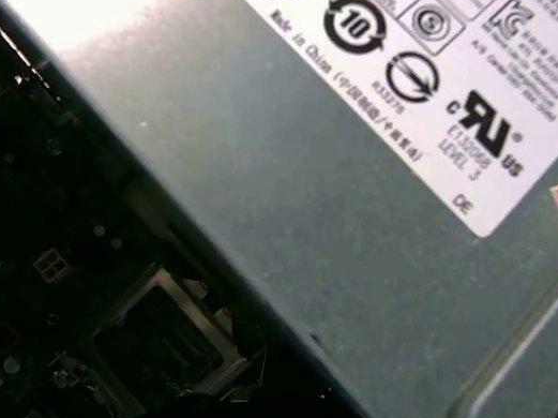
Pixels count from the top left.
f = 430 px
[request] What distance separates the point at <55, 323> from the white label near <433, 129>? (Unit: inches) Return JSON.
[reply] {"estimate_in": 6.6}
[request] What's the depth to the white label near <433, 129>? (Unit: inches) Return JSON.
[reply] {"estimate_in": 1.7}
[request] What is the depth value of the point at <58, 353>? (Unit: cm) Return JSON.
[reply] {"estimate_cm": 16.2}
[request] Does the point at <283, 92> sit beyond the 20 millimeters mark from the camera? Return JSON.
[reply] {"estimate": true}
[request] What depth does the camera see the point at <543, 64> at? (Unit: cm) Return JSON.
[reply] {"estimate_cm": 4.8}
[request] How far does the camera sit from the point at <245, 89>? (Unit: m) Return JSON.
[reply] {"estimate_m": 0.042}
